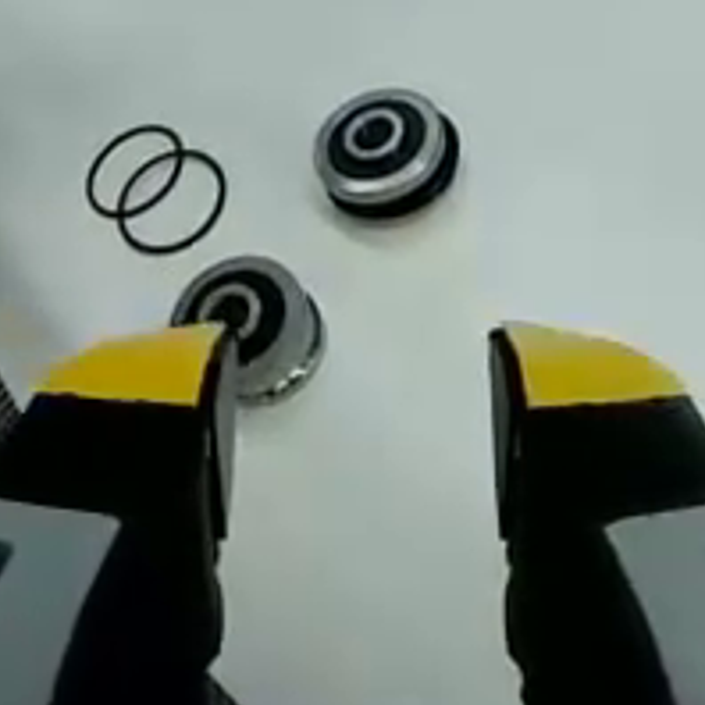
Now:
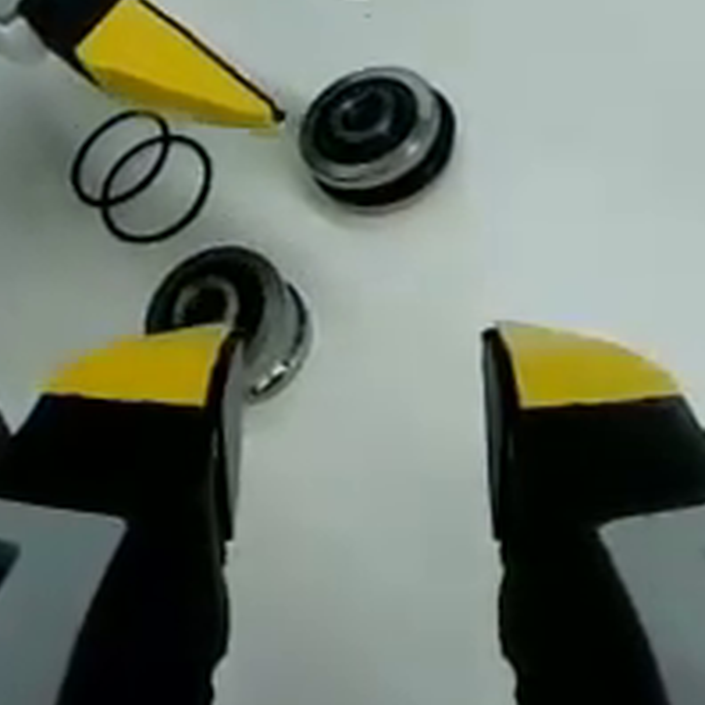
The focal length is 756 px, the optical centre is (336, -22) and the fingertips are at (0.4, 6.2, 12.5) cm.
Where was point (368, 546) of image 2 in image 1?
[380, 542]
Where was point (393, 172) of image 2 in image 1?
[402, 189]
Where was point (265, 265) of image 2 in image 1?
[283, 273]
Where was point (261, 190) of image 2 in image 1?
[276, 203]
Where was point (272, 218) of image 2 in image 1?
[287, 231]
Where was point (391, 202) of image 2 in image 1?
[401, 216]
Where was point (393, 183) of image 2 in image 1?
[402, 198]
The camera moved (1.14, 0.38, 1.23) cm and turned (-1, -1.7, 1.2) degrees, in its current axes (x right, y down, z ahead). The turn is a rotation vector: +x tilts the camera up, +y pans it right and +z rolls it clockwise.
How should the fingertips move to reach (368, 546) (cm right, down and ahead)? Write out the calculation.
Same point in image 1: (380, 542)
Lens distortion: too large to triangulate
Depth by eye ≈ 13.4 cm
Right of the camera ≈ 0.7 cm
Down from the camera ≈ 12.7 cm
Offset = (right, down, depth) − fingertips = (0.7, 12.7, 13.4) − (0.4, 6.2, 12.5) = (0.3, 6.5, 0.9) cm
Would closing now pinch that exact spot? no
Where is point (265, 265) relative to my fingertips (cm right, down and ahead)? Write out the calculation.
Same point in image 1: (283, 273)
Lens distortion: large, but it mostly cancels out here
Corrected for the turn = (283, 273) rotated by (1, 1.7, -1.2) degrees = (312, 258)
Parallax in x = 312 − 265 = 47 px
Pixels from centre = 312 − 336 = -24 px
Depth = (focal length × move right − pixels from centre × move ahead) ÷ parallax = (756 × 1.14 − (-24) × 1.23) ÷ 47 = (861.84 − (-29.52)) ÷ 47 = 891.36 ÷ 47 = 19.0 cm
Right of the camera ≈ -1.9 cm
Down from the camera ≈ 7.6 cm
Offset = (right, down, depth) − fingertips = (-1.9, 7.6, 19.0) − (0.4, 6.2, 12.5) = (-2.3, 1.4, 6.5) cm
Would closing now pinch that exact spot? no
